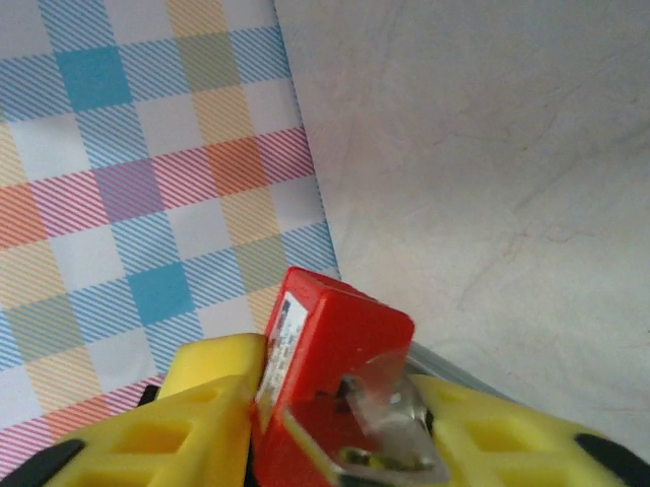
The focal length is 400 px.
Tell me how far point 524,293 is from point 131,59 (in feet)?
2.102

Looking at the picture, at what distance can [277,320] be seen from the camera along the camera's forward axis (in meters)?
0.106

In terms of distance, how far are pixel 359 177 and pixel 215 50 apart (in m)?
0.353

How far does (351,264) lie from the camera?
63.0cm

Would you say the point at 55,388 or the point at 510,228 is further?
the point at 55,388

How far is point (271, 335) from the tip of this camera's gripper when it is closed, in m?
0.022

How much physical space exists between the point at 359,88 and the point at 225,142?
30.0cm

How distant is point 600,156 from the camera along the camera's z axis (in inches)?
8.53

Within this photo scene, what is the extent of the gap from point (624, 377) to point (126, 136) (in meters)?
0.670

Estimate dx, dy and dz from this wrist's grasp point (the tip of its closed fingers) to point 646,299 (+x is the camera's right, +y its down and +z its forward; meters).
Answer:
(0.176, -0.005, 0.122)

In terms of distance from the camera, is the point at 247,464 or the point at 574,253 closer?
the point at 247,464

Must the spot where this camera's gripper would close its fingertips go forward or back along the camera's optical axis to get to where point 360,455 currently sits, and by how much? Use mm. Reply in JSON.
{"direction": "back", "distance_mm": 31}

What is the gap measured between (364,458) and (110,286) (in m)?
0.664

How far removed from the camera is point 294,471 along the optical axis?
0.075 m

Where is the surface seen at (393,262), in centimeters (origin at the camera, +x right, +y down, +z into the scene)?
(9.0, 2.1, 49.1)

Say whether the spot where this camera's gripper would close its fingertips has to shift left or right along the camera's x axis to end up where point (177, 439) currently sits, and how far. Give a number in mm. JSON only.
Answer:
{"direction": "left", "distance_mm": 27}

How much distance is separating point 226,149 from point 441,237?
427 mm

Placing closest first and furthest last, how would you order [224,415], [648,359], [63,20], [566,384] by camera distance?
[224,415], [648,359], [566,384], [63,20]

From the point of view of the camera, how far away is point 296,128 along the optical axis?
70.5 centimetres

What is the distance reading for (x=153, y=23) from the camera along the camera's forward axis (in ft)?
2.049

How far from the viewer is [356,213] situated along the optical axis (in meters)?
0.556

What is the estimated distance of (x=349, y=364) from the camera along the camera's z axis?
82mm

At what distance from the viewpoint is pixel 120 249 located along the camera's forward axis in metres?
0.631

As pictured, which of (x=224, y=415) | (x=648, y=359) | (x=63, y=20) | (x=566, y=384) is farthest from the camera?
(x=63, y=20)

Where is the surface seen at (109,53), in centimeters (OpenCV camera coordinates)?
(-32.5, -29.5, 60.8)

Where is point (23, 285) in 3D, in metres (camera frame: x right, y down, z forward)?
(-0.445, 0.061, 0.594)

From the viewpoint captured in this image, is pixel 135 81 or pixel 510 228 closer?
pixel 510 228
